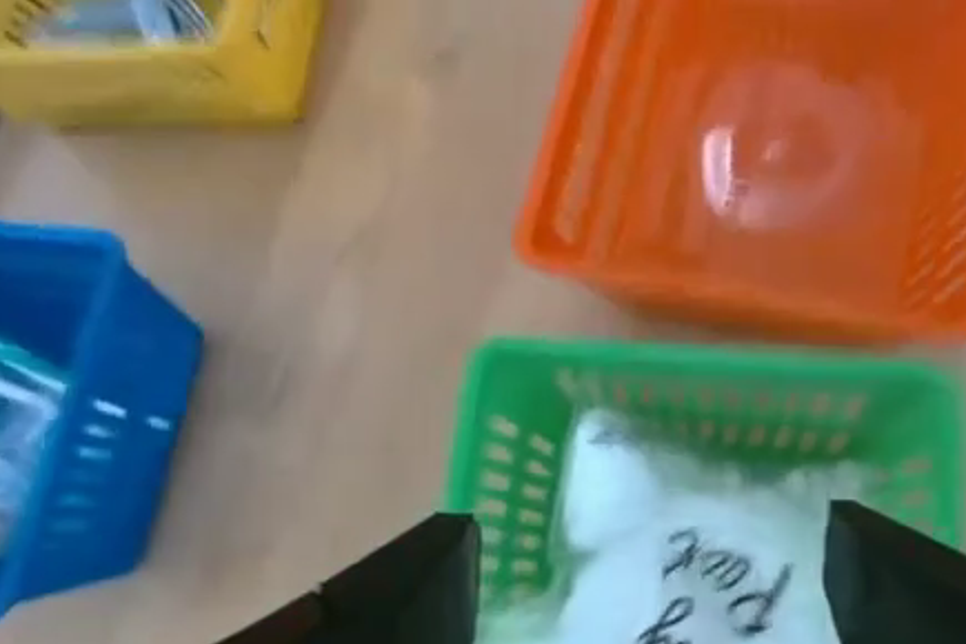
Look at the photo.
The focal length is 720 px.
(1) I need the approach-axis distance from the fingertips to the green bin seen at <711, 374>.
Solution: 6.2 cm.
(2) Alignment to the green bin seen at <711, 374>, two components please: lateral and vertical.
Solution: Right: 1.9 cm / up: 0.5 cm.
